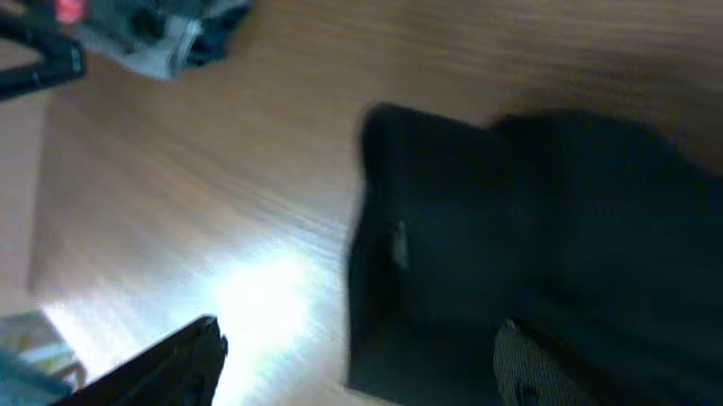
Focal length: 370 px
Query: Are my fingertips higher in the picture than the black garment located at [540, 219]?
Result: No.
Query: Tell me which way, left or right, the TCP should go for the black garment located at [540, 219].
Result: Hmm, right.
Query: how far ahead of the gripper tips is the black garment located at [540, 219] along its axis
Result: Approx. 2.9 inches.
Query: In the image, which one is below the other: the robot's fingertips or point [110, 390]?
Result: In the image, point [110, 390] is below the robot's fingertips.
